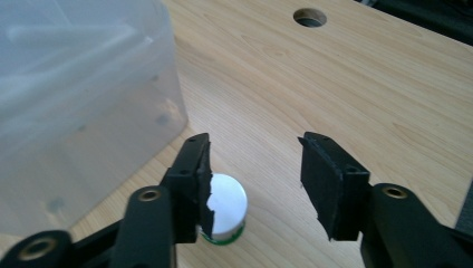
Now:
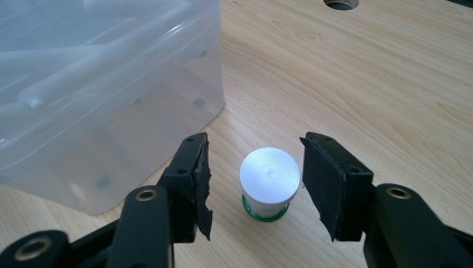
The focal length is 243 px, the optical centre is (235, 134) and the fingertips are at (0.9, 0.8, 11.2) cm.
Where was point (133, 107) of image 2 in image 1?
[78, 134]
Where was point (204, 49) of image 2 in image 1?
[156, 74]
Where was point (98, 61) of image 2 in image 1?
[31, 92]
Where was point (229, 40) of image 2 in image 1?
[196, 55]
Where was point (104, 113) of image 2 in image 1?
[43, 142]
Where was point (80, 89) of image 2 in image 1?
[12, 121]
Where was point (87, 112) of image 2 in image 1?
[22, 142]
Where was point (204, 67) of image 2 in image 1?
[159, 90]
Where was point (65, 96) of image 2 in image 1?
out of view
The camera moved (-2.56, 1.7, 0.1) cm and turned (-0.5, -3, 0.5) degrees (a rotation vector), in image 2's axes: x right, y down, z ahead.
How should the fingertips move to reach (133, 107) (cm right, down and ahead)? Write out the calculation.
Same point in image 1: (78, 134)
Lens distortion: small
With the camera's turn undone = (78, 134) rotated by (0.5, 3, -0.5) degrees = (95, 133)
Parallax in x = 95 - 133 = -38 px
Pixels from centre = 95 - 235 = -140 px
Depth = (focal length · move right - pixels from centre · move ahead) / parallax = (243 · (-2.56) - (-140) · 0.1) / (-38) = (-622.08 - (-14)) / (-38) = -608.08 / (-38) = 16.0 cm
Right of the camera = (x - centre x) · depth / focal length = (133 - 235) · 16.0 / 243 = -6.7 cm
Down from the camera = (y - centre y) · depth / focal length = (107 - 134) · 16.0 / 243 = -1.8 cm
Offset = (right, down, depth) - fingertips = (-6.7, -1.8, 16.0) - (0.9, 0.8, 11.2) = (-7.6, -2.6, 4.8) cm
Between the fingers? no
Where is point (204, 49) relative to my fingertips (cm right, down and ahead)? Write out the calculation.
Same point in image 1: (156, 74)
Lens distortion: small
With the camera's turn undone = (156, 74) rotated by (0.5, 3, -0.5) degrees = (169, 73)
Parallax in x = 169 - 204 = -35 px
Pixels from centre = 169 - 235 = -66 px
Depth = (focal length · move right - pixels from centre · move ahead) / parallax = (243 · (-2.56) - (-66) · 0.1) / (-35) = (-622.08 - (-6.6)) / (-35) = -615.48 / (-35) = 17.6 cm
Right of the camera = (x - centre x) · depth / focal length = (204 - 235) · 17.6 / 243 = -2.2 cm
Down from the camera = (y - centre y) · depth / focal length = (49 - 134) · 17.6 / 243 = -6.2 cm
Offset = (right, down, depth) - fingertips = (-2.2, -6.2, 17.6) - (0.9, 0.8, 11.2) = (-3.1, -7.0, 6.4) cm
Between the fingers? no
